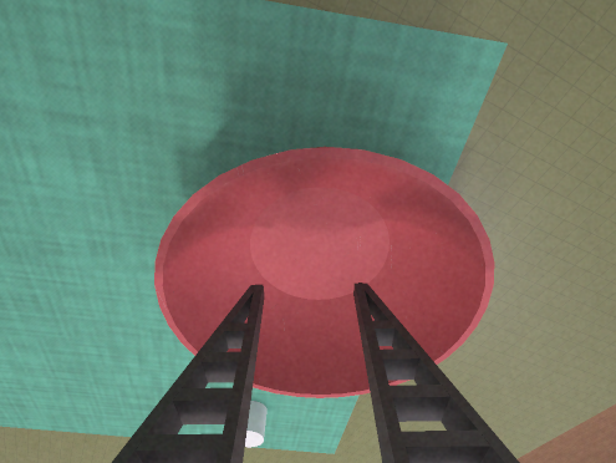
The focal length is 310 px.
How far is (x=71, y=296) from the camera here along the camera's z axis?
17.6 centimetres

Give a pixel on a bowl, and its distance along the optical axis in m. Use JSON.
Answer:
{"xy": [320, 260], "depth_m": 0.156}

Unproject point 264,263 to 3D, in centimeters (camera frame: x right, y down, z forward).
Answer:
(-2.3, 1.6, 15.7)

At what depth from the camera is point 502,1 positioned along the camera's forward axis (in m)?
0.100

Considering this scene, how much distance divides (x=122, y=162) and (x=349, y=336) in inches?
5.42

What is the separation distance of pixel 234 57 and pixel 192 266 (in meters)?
0.084

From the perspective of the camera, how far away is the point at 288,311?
0.168 m

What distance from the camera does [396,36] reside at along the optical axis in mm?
105

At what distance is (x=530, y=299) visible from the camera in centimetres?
17.7

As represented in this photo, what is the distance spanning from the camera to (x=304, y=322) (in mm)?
169

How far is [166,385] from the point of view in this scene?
224 millimetres

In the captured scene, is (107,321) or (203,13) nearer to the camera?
(203,13)

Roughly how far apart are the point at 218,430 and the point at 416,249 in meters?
0.228

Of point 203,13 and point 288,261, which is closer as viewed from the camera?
point 203,13

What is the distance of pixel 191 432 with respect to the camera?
0.856 ft

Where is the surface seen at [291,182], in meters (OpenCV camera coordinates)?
(-0.007, -0.021, 0.126)

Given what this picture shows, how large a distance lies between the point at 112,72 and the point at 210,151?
0.044 meters

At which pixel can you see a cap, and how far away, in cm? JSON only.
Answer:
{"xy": [255, 425], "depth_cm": 22.2}
